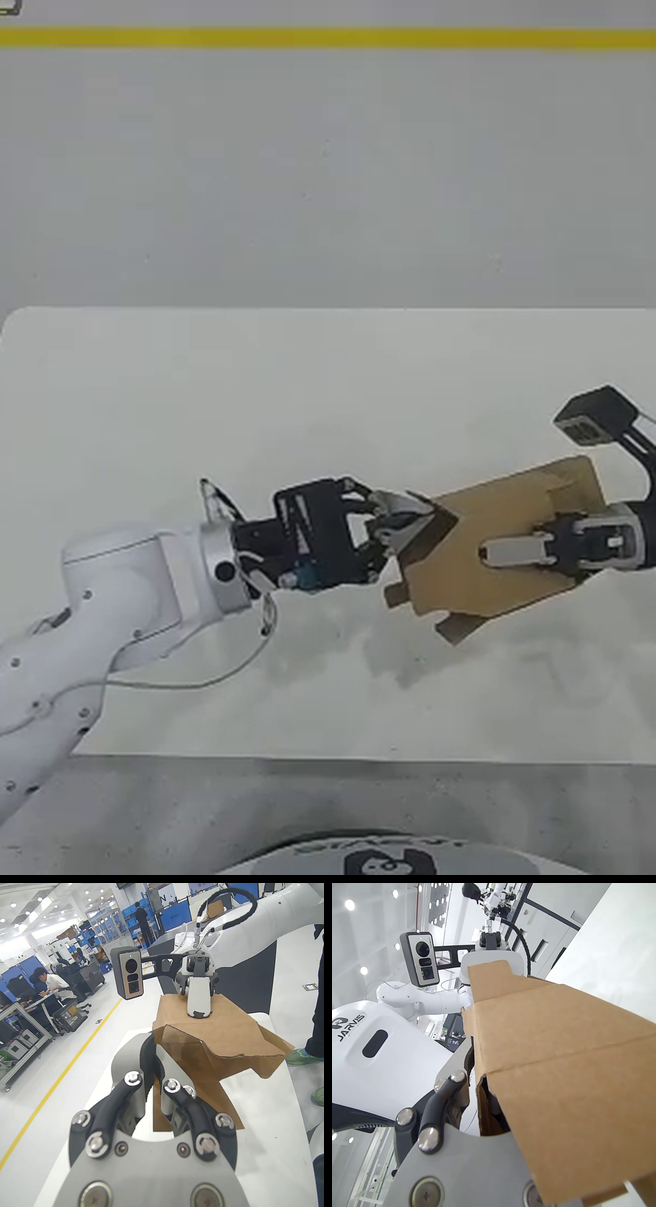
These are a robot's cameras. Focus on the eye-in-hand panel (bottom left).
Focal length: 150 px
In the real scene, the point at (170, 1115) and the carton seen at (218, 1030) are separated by 7.7 cm, point to point.
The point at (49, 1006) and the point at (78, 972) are 145.0 cm apart.
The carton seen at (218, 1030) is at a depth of 12.3 cm.
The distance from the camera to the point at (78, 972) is 353.6 cm.
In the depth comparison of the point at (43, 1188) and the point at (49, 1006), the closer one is the point at (43, 1188).
